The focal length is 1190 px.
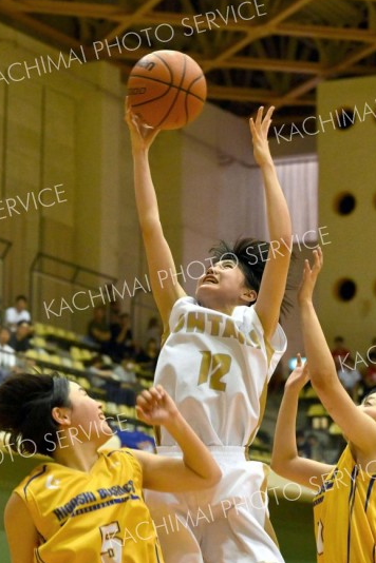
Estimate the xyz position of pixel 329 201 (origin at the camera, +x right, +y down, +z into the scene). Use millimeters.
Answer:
(2075, -1174, 17525)

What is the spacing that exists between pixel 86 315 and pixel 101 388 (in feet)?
13.1

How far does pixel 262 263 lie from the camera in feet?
14.7

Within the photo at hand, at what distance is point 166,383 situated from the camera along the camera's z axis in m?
4.12

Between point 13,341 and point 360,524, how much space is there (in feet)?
26.9

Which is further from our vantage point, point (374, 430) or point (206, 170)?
point (206, 170)

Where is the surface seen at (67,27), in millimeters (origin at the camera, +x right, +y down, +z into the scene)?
(-1775, -3728, 17507)

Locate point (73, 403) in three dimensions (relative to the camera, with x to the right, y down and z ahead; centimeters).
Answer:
(-38, 40, 394)

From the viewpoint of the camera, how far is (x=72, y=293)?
16211mm

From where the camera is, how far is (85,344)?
573 inches

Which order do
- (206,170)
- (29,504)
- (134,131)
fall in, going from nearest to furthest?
(29,504), (134,131), (206,170)

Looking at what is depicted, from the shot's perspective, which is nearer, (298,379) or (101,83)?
(298,379)

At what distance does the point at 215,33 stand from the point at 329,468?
1371 centimetres

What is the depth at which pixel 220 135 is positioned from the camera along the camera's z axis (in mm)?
19287

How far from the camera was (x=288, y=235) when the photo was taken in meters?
4.17

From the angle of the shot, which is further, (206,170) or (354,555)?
(206,170)

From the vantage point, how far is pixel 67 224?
16.8 m

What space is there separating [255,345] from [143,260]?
14055 millimetres

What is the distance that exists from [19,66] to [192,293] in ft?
12.6

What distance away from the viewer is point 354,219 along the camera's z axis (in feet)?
56.9

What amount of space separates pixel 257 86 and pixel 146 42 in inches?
112

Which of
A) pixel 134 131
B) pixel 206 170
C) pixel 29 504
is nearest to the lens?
pixel 29 504

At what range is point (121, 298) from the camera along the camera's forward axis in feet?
56.0
